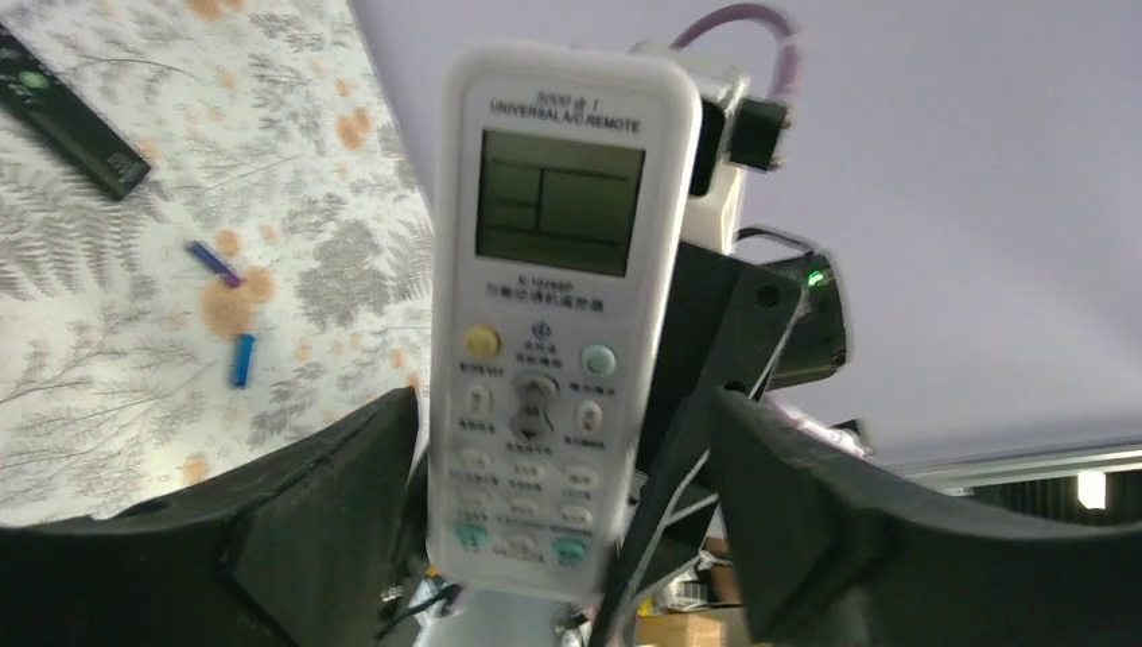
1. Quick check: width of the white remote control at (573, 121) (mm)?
45
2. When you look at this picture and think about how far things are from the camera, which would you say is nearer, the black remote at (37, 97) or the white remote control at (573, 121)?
white remote control
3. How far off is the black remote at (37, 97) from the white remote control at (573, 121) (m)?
0.392
